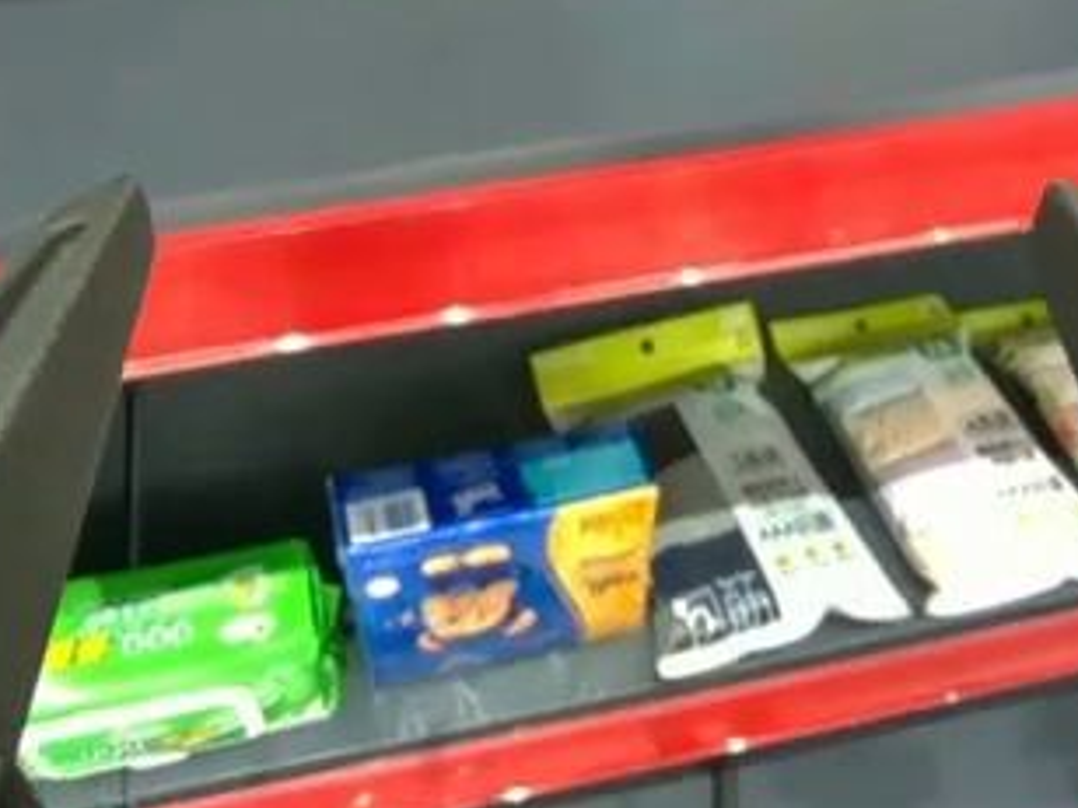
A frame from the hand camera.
If the blue box at (495,540) were picked up and set down at the green wipes pack, it would have traveled across the image to the left.
the on-screen vertical direction for getting the blue box at (495,540) to the green wipes pack is down
